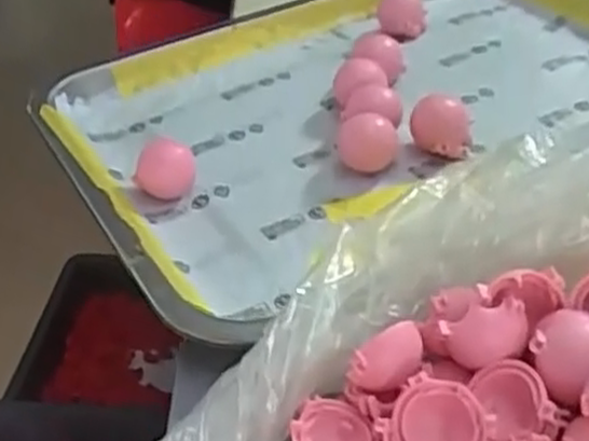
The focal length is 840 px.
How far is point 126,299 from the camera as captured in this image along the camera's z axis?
1315mm

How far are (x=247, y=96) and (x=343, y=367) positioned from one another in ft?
0.747

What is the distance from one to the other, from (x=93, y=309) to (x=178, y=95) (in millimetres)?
891

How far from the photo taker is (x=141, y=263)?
34.7 centimetres

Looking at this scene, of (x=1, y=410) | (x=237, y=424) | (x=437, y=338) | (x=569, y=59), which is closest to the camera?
(x=237, y=424)

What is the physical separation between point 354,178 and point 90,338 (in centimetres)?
98.9

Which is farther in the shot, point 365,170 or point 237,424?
point 365,170

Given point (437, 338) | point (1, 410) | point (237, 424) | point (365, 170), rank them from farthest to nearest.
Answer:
point (1, 410) → point (365, 170) → point (437, 338) → point (237, 424)

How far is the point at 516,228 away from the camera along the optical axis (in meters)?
0.311

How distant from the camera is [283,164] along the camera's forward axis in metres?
0.434

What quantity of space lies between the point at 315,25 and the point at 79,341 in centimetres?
90.3

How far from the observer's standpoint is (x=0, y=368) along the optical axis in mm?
2056

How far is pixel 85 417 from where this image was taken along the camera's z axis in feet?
3.262

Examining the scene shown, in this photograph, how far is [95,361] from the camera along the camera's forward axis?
4.297ft

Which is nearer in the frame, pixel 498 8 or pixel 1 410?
pixel 498 8

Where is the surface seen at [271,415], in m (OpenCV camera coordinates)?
(-0.007, 0.063, 0.270)

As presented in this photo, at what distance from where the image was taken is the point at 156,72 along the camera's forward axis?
1.669 feet

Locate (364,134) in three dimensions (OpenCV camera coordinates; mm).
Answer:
(35, -43, 419)

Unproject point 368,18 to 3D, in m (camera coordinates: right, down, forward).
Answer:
(0.048, -0.130, 0.544)

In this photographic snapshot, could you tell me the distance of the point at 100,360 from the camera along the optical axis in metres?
1.307

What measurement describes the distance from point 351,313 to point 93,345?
1.080 metres

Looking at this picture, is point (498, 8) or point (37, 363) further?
point (37, 363)
